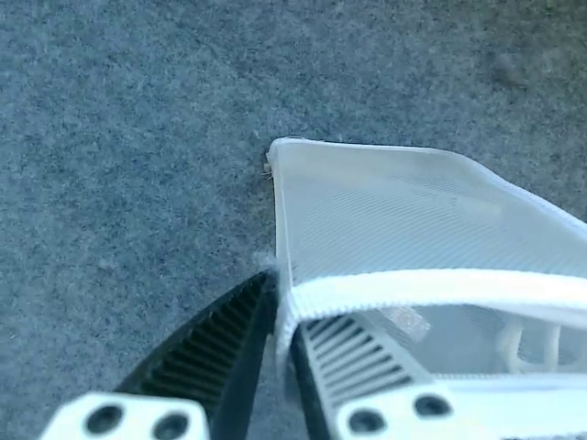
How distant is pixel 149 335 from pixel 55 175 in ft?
0.42

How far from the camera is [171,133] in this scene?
0.29 metres

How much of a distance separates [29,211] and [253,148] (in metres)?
0.16

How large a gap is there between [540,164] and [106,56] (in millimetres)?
314

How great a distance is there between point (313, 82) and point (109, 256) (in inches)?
7.28

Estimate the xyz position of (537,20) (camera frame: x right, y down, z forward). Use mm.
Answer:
(177, -145, 300)

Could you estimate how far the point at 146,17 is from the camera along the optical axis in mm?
294

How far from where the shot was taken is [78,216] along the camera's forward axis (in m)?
0.28

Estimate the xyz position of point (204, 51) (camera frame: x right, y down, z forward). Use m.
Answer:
(-0.063, -0.119, 0.293)

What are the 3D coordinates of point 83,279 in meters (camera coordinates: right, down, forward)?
(-0.142, 0.040, 0.281)

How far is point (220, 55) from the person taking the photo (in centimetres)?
29.3

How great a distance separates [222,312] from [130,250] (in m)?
0.20

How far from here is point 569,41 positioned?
0.983 feet

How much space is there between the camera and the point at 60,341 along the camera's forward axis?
0.914 feet

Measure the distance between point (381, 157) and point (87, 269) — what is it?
0.696ft

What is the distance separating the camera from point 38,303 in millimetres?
280

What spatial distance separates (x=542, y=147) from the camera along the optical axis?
0.964 feet

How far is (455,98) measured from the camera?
29.4 centimetres
